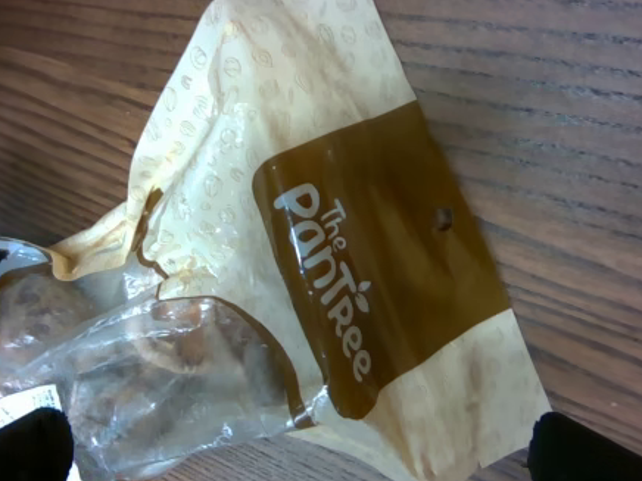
In the left-right direction, how far is the brown printed label from the fingers?
Answer:
right by 19 millimetres
By how much, and which way, is the packet at pixel [280, 296] off to the side of the gripper?
Answer:
left by 6 millimetres
How far in front of the tool tip does the brown printed label sit along the approach axis, ignoring sideways offset?
(A) 45 millimetres
(B) 64 millimetres
(C) 90 millimetres
(D) 32 millimetres
Answer:
A
Do the fingers need to come up or go down in the wrist cam's view to aim at the packet at pixel [280, 296]?
(A) up
(B) down
Answer:
A
Determine if the end effector, advanced 50 millimetres along its pointing direction, would still be short of the packet at pixel [280, 296].
(A) No
(B) Yes
Answer:
A
